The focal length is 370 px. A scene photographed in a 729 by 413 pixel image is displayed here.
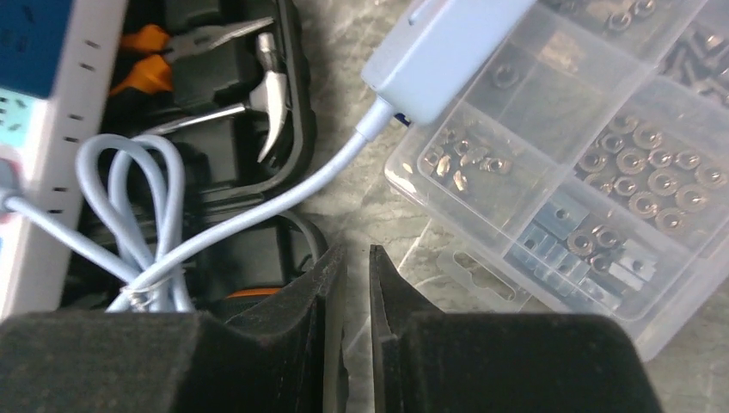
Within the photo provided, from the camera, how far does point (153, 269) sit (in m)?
0.179

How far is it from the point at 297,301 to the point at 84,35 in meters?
0.218

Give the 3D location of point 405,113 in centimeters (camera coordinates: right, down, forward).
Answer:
(1.4, -3.7, 15.2)

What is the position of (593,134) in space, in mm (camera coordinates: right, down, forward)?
(114, -36, 190)

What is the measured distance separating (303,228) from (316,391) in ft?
0.412

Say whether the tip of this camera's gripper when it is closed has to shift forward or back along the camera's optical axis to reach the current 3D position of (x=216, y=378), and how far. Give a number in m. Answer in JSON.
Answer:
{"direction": "back", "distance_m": 0.114}

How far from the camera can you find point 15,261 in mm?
198

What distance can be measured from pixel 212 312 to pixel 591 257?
0.676ft

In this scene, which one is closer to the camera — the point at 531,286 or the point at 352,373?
the point at 531,286

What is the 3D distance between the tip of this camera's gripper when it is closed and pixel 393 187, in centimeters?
7.3

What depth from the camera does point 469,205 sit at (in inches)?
8.02

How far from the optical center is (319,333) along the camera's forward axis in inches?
2.96

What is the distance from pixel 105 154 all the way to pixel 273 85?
11.3 cm

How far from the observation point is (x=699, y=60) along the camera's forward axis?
179 mm

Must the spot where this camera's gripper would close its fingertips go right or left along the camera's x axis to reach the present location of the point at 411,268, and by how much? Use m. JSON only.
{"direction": "right", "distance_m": 0.028}

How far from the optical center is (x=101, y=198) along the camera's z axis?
7.49 inches

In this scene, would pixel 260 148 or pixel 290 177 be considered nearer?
pixel 290 177

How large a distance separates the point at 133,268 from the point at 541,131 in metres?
0.223

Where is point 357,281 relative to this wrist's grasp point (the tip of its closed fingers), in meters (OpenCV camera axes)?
(-0.002, 0.026, 0.068)

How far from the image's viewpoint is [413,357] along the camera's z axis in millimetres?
31

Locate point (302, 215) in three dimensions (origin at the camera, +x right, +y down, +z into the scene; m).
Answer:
(-0.042, 0.007, 0.228)

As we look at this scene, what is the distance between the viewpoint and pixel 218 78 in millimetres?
215

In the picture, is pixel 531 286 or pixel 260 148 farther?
pixel 260 148

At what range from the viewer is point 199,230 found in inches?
8.31

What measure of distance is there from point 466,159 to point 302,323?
0.513 feet
